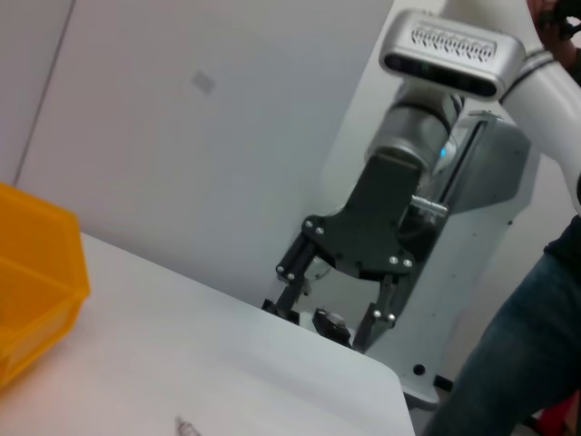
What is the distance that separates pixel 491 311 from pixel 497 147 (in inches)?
51.35

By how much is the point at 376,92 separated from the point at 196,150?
176.6cm

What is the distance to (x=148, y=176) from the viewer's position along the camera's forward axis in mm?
800

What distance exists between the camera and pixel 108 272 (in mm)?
693

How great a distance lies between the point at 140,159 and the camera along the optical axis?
79.5 centimetres

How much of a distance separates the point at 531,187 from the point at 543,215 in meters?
1.04

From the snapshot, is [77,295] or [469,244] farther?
[469,244]

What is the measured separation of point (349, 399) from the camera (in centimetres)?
63.7

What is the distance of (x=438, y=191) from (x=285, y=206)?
135.5 centimetres

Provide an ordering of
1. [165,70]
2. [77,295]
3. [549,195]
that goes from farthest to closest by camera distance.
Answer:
[549,195]
[165,70]
[77,295]

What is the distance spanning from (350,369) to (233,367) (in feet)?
0.63

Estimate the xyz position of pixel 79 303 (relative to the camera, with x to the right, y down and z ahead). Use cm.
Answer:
(-17.3, 7.0, 47.0)

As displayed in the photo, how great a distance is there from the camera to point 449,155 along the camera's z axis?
183.0 centimetres

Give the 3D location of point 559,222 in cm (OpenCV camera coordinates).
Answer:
(138.1, 1.2, 281.0)

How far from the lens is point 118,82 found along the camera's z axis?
2.540 feet

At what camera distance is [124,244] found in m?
0.82

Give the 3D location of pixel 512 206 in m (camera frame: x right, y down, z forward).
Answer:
(0.778, -0.048, 1.909)

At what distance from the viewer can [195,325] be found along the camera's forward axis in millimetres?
649

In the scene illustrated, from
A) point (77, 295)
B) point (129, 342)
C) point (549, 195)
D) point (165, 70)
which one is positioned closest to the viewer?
point (77, 295)

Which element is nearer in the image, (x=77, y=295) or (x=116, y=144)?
(x=77, y=295)

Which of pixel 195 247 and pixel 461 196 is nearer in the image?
pixel 195 247

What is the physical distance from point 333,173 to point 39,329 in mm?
2143

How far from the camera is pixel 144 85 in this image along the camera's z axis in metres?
0.78
